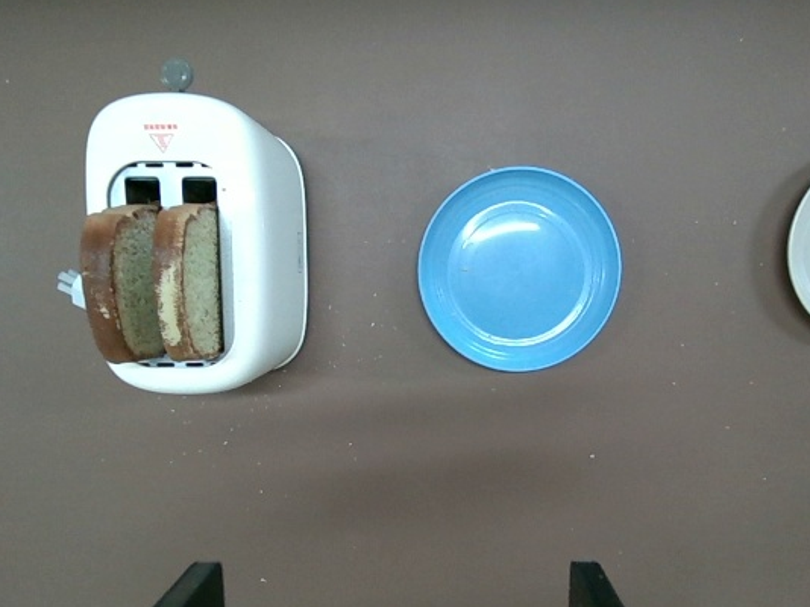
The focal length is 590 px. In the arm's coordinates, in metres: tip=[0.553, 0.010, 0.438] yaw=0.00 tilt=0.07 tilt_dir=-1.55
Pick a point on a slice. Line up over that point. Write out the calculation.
Slice: at (185, 232)
Where the gripper would land: (425, 343)
Error right in the image ≈ -0.146 m
Error up in the image ≈ 0.107 m
Image right, in the arm's axes = (cos(yaw), sin(yaw)) = (cos(0.00), sin(0.00)) = (1.000, 0.000)
Image up, in the arm's axes = (-sin(yaw), cos(yaw)) = (0.000, 1.000)
Move = error right × image right + error up × image up = -0.146 × (1.000, 0.000) + 0.107 × (0.000, 1.000) = (-0.146, 0.107) m
New position = tip + move = (0.553, 0.010) + (-0.146, 0.107) = (0.407, 0.117) m
Length of the move = √((-0.146)² + 0.107²) = 0.181 m
Lined up already (within 0.02 m)? 0.181 ≥ 0.02, so no
